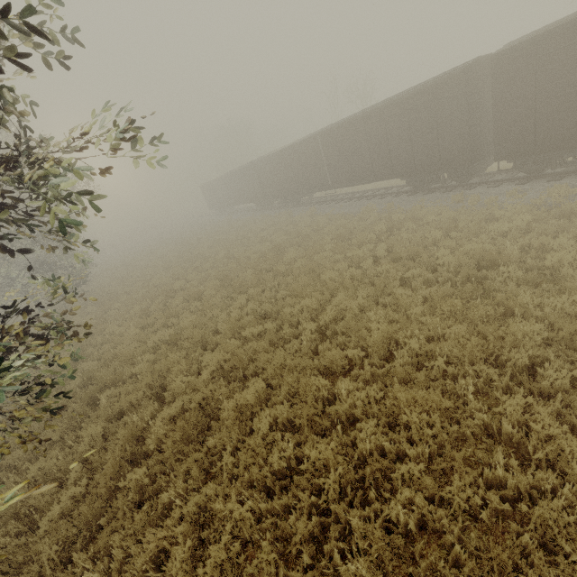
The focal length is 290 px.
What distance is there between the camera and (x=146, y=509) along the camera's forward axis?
4.54 meters

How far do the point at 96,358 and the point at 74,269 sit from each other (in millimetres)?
12286

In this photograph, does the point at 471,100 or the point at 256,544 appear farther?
the point at 471,100

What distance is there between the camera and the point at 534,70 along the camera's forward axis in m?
9.60

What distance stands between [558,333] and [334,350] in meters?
4.12

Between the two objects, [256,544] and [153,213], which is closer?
[256,544]

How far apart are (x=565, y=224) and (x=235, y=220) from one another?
29488 mm

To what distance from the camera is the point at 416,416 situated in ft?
14.7

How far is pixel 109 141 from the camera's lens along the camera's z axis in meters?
3.25

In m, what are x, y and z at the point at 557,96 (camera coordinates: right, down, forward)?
(8.83, -6.32, 9.47)

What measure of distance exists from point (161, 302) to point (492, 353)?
1389 cm

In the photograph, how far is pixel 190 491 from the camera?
185 inches

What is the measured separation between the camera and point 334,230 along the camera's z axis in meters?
15.2

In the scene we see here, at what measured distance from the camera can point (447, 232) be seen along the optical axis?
10.8m

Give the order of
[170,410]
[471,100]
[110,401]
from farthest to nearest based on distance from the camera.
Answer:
[471,100] > [110,401] > [170,410]

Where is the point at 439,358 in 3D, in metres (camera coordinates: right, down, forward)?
(2.75, 1.27, 5.26)

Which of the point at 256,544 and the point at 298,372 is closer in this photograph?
the point at 256,544

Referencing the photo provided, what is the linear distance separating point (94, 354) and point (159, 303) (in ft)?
12.6

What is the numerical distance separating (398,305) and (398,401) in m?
3.37

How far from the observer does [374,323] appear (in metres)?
6.70

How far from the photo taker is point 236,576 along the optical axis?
3.78 meters

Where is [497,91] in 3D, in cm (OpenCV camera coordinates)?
(769, -726, 1063)

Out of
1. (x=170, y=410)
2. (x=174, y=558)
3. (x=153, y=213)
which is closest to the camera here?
(x=174, y=558)
